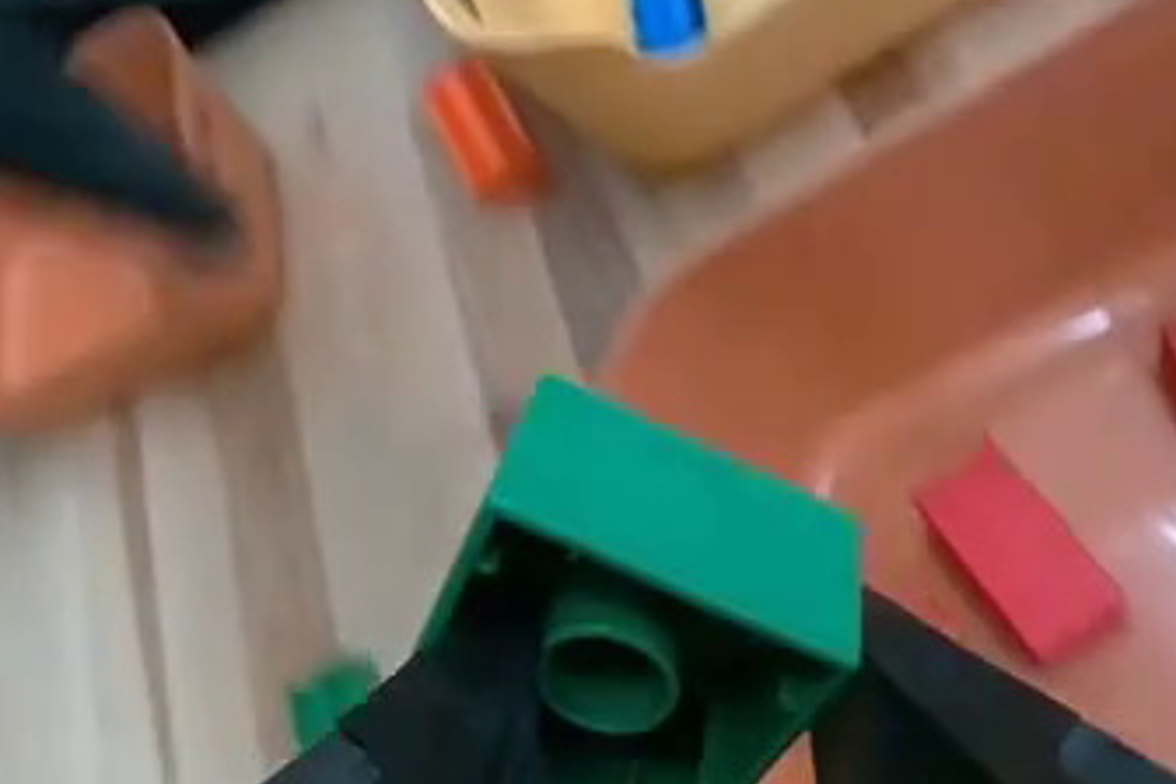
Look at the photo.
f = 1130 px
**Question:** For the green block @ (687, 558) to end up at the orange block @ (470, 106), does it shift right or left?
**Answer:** left

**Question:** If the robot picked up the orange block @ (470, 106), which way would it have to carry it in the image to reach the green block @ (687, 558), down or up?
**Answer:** down

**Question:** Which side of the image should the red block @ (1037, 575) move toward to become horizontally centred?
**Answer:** left

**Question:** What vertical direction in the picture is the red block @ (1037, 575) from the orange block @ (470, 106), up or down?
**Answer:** down

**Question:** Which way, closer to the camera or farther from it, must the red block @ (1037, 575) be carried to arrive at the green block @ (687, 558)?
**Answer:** closer

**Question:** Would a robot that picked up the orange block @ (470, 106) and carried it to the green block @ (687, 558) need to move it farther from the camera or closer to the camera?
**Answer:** closer

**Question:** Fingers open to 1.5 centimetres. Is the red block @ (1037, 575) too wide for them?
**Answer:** Yes.

